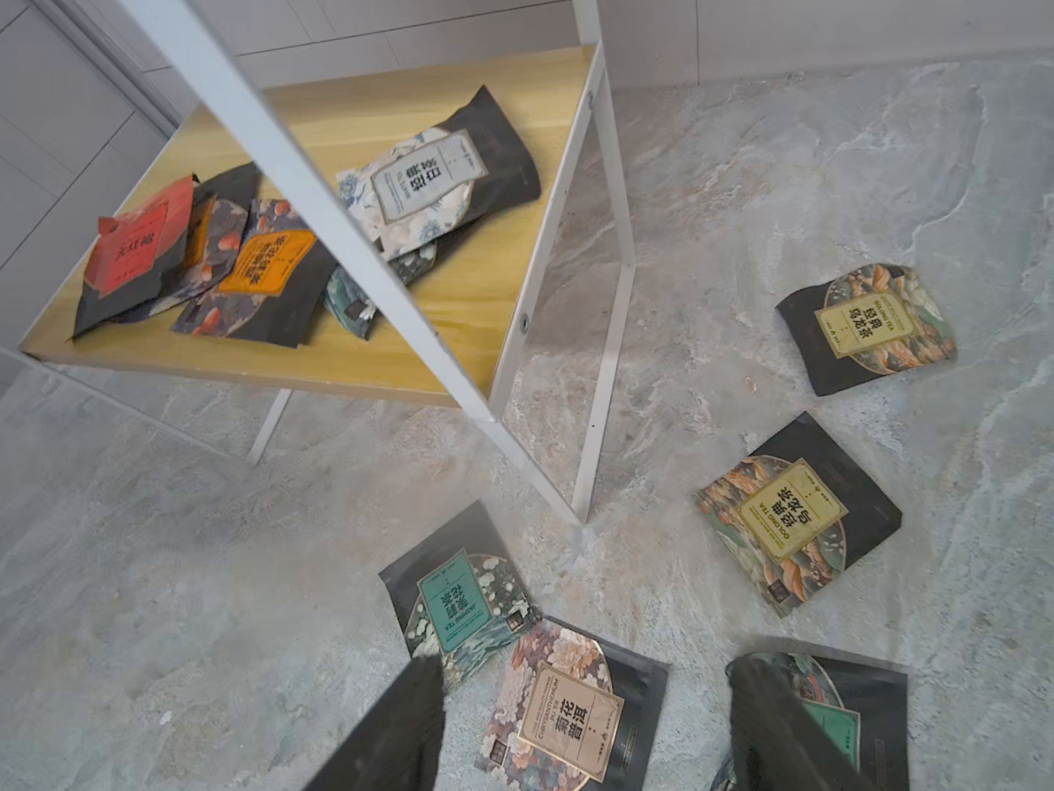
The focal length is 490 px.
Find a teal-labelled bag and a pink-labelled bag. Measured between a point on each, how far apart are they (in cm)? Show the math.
Teal-labelled bag: pixel (457, 608), depth ≈ 31.3 cm
Pink-labelled bag: pixel (573, 716), depth ≈ 27.3 cm
Gap across the image ≈ 8.4 cm
Depth gap = 31.3 - 27.3 = 4.0 cm
Total distance = √(gap across the image² + depth gap²) = √(8.4² + 4.0²) = 9.3 cm
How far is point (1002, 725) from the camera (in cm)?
22.9
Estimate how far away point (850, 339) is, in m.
0.33
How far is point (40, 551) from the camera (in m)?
0.43
